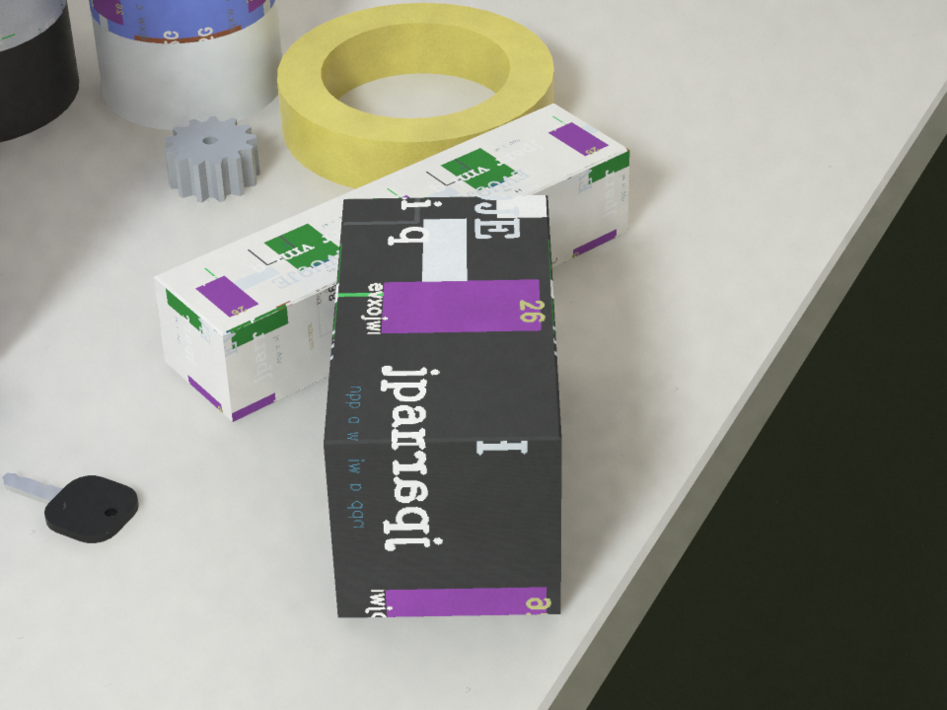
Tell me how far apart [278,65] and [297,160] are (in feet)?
0.188

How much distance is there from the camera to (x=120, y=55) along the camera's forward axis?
84.9cm

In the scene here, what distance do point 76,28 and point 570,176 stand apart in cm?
28.2

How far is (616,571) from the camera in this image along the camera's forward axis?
2.136ft

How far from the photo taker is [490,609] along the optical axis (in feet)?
2.082

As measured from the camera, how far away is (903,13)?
926 mm

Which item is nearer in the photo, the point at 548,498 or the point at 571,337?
the point at 548,498

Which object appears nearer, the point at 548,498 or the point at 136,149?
the point at 548,498

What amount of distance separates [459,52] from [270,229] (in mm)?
180

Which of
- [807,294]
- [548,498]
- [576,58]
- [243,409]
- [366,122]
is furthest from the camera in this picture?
[576,58]

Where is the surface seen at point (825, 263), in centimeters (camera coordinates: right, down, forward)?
(12.9, -3.3, 77.8)

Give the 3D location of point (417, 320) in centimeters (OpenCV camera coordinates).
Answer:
(-1.7, -1.0, 63.8)

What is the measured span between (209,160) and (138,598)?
0.729ft

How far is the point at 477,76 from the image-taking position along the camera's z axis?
0.884 metres

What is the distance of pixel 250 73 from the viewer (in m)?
0.859

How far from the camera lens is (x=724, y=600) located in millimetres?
1477

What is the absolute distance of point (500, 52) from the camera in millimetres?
863
